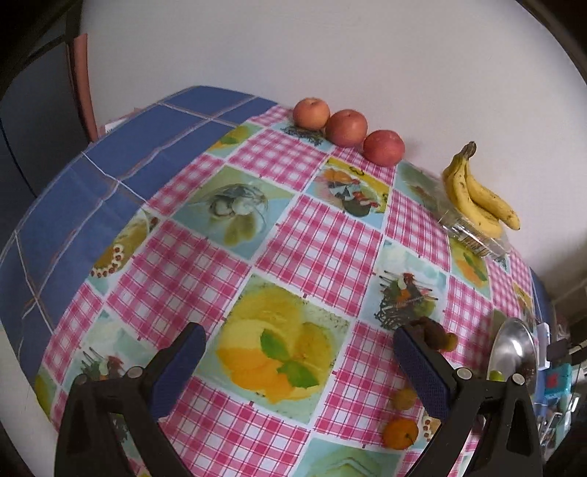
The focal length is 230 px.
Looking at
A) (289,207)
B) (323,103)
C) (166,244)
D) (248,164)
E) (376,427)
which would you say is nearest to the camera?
(376,427)

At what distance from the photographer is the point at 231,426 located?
0.502 ft

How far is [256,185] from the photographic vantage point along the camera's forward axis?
0.289 m

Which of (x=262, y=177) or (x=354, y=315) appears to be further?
(x=262, y=177)

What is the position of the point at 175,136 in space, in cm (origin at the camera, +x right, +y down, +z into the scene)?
(-21.7, -21.7, 31.7)

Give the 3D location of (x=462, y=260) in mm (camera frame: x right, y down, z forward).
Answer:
(278, 4, 307)

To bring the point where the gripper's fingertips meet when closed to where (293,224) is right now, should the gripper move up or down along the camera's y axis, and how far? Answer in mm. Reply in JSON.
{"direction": "up", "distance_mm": 76}

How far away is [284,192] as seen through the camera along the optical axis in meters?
0.291

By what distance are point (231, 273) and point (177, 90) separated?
66.0 cm

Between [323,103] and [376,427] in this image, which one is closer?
[376,427]

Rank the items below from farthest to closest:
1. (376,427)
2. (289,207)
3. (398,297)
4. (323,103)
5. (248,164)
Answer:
(323,103)
(248,164)
(289,207)
(398,297)
(376,427)

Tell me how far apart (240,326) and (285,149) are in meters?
0.279

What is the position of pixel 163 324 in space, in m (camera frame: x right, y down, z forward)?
(-0.129, 0.064, 0.184)

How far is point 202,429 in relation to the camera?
14.4cm

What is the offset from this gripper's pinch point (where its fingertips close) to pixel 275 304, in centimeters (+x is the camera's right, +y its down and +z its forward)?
(-2.1, 1.1, 8.9)

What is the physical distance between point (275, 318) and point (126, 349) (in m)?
0.158

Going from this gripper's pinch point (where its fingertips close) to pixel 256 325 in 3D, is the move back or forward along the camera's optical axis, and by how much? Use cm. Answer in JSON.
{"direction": "forward", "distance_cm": 7.6}

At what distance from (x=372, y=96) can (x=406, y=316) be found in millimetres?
414

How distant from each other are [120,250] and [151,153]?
0.187 m

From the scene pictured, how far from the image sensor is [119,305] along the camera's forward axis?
0.583 ft

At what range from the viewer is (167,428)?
0.135 metres

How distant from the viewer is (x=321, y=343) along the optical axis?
0.210m

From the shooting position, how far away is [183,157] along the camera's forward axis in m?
0.293

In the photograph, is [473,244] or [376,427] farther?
[473,244]

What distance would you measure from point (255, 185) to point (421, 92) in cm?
37.3

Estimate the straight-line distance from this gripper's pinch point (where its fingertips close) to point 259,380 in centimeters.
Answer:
9.7

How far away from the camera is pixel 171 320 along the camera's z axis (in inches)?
7.38
